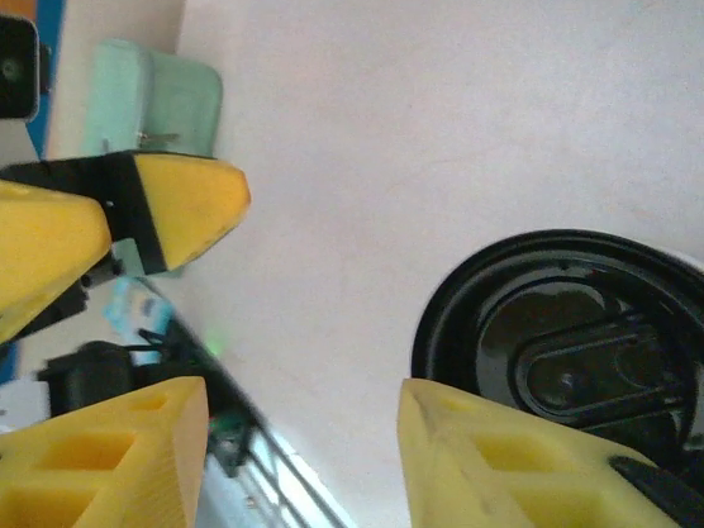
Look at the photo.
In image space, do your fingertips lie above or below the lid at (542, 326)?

Below

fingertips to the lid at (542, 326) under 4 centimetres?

No

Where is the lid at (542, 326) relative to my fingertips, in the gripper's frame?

Right 7.5 centimetres, then down 2.6 centimetres, then forward 5.6 centimetres

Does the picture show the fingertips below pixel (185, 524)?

No

